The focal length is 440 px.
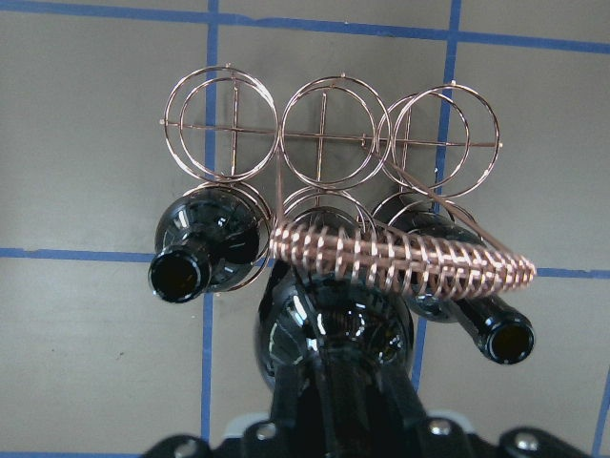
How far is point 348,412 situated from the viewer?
12.7cm

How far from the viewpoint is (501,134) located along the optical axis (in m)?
0.46

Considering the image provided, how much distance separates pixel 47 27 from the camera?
41.2 centimetres

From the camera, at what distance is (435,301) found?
1.012 feet

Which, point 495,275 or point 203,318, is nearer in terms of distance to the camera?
point 495,275

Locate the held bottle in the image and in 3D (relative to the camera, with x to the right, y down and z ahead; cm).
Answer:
(329, 334), at (0.7, 4.2, 17.1)

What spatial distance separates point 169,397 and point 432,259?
439mm

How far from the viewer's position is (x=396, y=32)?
0.43 m

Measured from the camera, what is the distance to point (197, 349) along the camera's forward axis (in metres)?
0.48

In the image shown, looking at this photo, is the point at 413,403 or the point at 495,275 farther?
the point at 495,275

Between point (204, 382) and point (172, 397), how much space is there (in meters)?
0.04

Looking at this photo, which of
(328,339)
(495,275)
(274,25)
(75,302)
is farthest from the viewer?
(75,302)

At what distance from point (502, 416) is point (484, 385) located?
49mm

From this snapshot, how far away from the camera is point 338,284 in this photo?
186 millimetres

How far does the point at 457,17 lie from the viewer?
17.03 inches

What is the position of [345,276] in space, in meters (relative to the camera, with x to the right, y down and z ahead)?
(0.012, 0.017, 0.146)

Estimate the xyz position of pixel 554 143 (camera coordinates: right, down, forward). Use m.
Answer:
(0.256, -0.087, 0.462)

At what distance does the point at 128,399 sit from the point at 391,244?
454 millimetres
